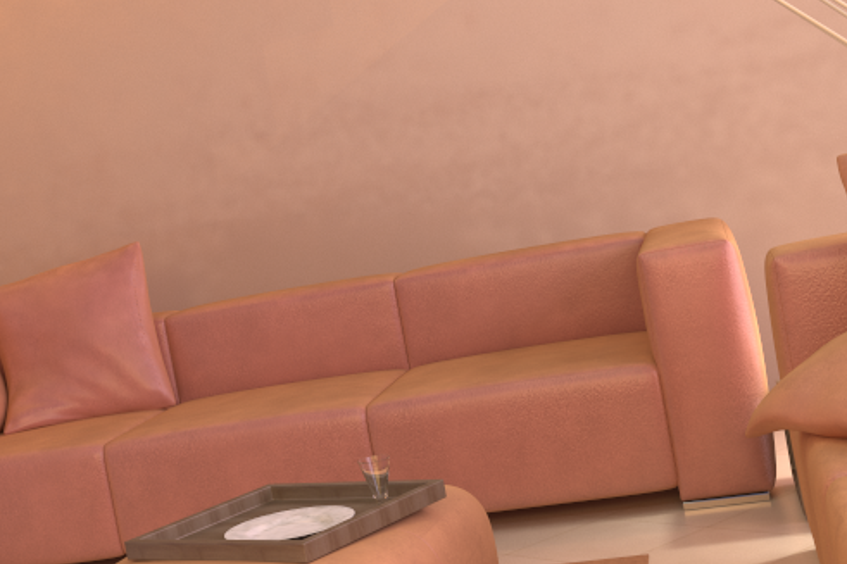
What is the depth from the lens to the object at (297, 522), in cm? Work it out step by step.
Edge pixels: (224, 536), (355, 513)
Physical span across the line of sight ≈ 24.0 cm
Span in the image = √((355 - 224)² + (536 - 513)²) = 133 px
Focal length ≈ 1530 px
Distance = focal length · physical span / span in the image = 1530 · 24.0 / 133 = 276.1 cm
